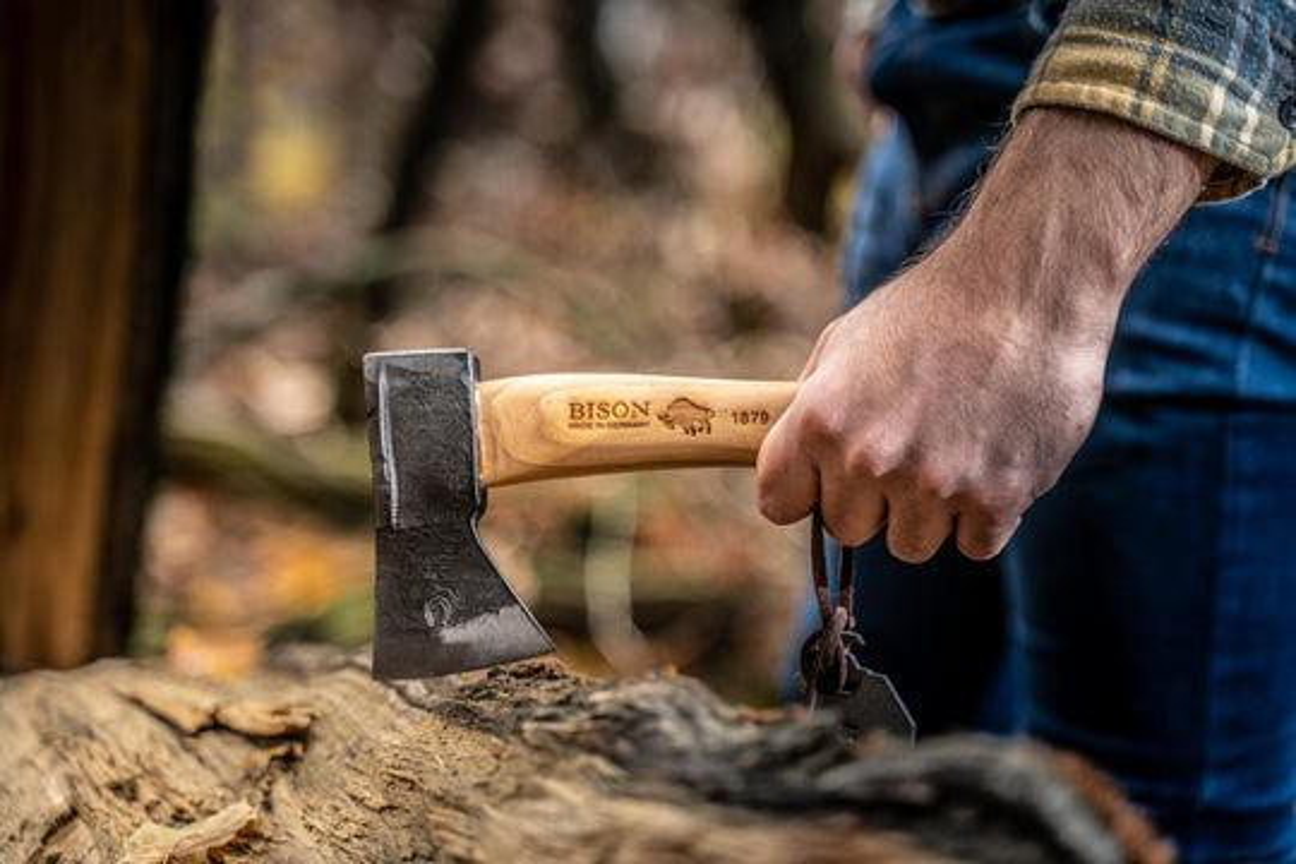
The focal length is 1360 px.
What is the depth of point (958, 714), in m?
0.68
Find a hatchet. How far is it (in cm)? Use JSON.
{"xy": [495, 452], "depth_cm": 49.9}
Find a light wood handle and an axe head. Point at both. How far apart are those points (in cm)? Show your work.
Light wood handle: at (620, 423), depth ≈ 49.9 cm
Axe head: at (435, 524), depth ≈ 48.1 cm
Gap across the image ≈ 7.4 cm
Depth gap = 49.9 - 48.1 = 1.8 cm
Distance = sqrt(gap across the image^2 + depth gap^2) = sqrt(7.4^2 + 1.8^2) = 7.6 cm
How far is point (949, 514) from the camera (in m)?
0.44
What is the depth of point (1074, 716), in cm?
54.0
